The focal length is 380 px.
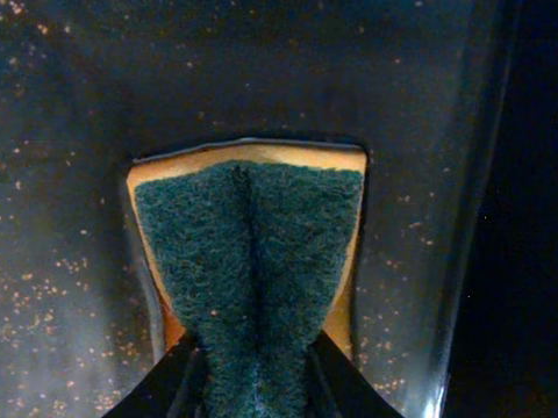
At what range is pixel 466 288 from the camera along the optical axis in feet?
0.367

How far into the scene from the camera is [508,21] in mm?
103

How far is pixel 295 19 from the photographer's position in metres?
0.098

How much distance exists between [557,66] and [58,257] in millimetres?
134

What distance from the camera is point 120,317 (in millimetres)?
104

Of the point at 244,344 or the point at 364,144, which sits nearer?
the point at 244,344

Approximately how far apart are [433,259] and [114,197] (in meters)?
0.091

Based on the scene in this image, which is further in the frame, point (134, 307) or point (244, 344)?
point (134, 307)

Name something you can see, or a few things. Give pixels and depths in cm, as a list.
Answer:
- green-and-orange sponge (252, 256): 8.8 cm
- small rectangular tray (19, 174): 9.6 cm

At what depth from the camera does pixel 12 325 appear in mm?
101

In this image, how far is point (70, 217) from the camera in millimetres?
99

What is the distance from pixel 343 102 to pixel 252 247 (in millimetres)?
46

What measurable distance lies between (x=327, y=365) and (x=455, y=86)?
0.264 ft

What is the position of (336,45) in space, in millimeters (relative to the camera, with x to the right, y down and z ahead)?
(15, -43, 100)

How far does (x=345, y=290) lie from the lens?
4.33 inches

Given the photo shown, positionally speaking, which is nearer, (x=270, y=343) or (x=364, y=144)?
(x=270, y=343)

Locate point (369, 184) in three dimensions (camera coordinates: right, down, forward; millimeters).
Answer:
(25, -7, 106)

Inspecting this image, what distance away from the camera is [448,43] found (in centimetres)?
10.3
